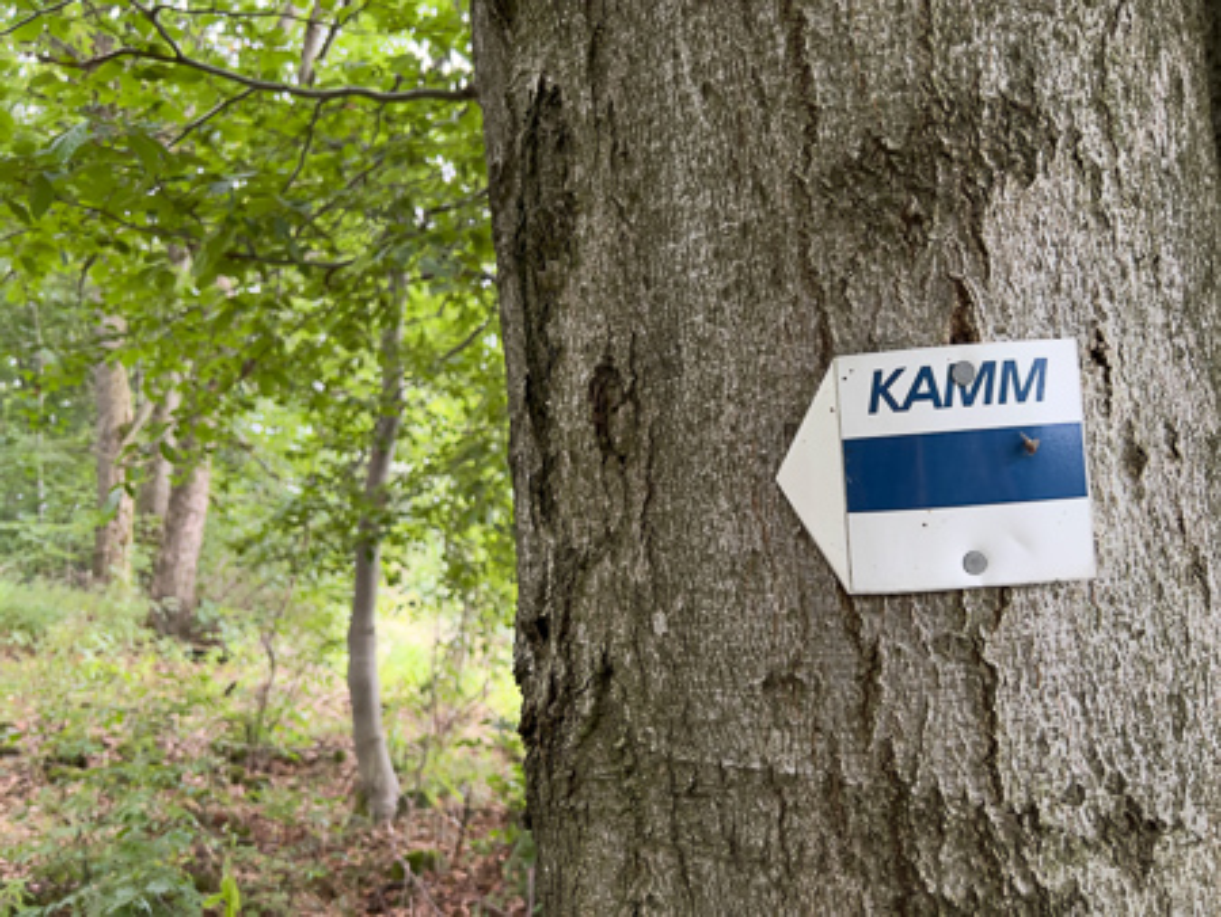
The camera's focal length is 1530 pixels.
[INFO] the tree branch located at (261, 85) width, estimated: 0.02m.
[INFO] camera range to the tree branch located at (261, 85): 3.09m.
